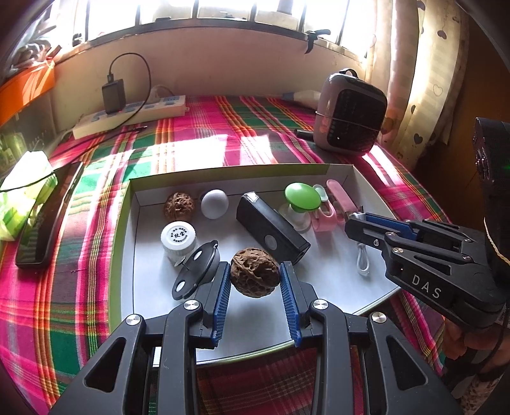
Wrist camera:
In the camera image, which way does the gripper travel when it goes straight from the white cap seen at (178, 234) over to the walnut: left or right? Right
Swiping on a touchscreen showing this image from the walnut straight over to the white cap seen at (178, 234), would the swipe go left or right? Left
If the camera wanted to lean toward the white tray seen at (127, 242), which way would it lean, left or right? Left
